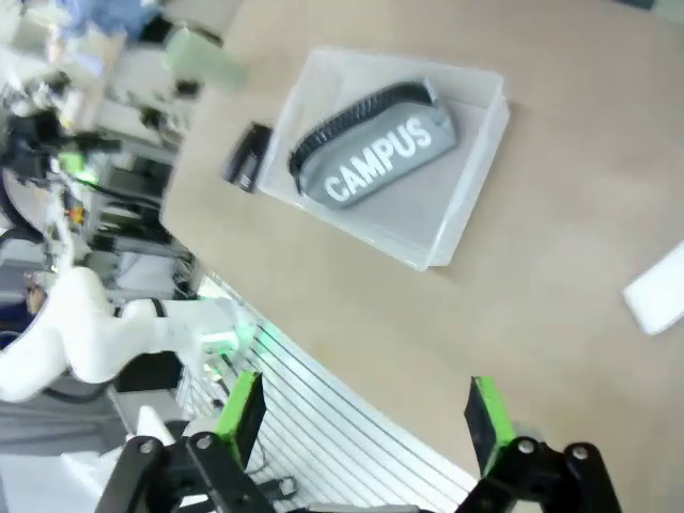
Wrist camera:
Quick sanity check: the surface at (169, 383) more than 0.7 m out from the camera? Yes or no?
Yes

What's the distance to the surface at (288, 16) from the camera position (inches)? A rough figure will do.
25

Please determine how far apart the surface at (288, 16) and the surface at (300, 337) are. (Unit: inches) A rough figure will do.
24

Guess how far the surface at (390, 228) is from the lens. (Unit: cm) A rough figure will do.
47

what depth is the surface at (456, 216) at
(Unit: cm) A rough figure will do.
37

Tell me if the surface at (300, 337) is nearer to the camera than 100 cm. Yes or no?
Yes

